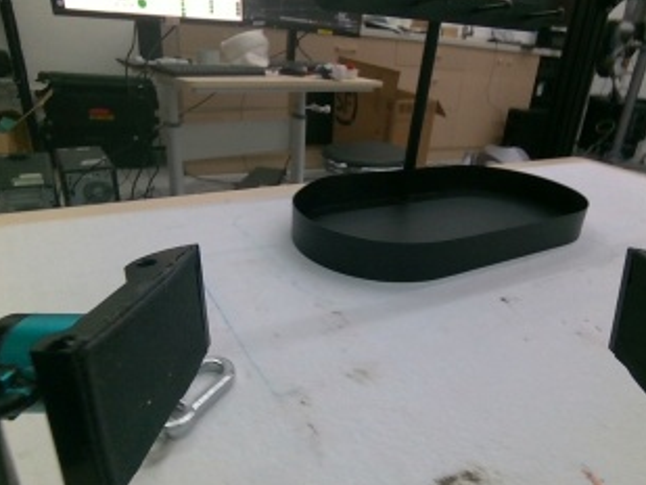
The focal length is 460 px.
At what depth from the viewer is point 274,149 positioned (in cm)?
209.5

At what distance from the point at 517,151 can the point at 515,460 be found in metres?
2.368

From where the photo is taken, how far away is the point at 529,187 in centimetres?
48.4

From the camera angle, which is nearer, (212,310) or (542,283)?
(212,310)

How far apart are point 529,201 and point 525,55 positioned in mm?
3214

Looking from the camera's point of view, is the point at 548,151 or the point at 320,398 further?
the point at 548,151

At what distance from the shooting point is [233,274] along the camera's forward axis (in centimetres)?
31.3

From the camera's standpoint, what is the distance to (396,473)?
0.174m

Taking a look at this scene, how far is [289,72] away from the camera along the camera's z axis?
176.3 centimetres

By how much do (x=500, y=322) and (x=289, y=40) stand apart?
2026 millimetres

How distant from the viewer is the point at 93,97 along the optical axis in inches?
94.00

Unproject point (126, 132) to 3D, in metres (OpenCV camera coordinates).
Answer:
(-1.036, -0.583, 2.504)

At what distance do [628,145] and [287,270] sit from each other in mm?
4071

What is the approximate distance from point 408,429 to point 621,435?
3.87 inches

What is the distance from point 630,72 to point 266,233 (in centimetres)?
423.3

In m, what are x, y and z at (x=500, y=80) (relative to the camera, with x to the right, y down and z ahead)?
(1.262, -1.152, 3.113)

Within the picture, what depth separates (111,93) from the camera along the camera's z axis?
7.942 ft

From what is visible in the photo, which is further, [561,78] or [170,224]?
[561,78]

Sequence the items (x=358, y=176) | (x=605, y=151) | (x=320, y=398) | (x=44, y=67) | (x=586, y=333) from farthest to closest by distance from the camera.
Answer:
1. (x=605, y=151)
2. (x=44, y=67)
3. (x=358, y=176)
4. (x=586, y=333)
5. (x=320, y=398)

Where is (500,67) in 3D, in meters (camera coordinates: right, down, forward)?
(1.246, -1.225, 3.072)

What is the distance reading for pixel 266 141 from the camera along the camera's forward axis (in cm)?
205.4

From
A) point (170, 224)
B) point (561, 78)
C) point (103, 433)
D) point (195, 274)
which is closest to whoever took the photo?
point (103, 433)

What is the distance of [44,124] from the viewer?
7.641 feet
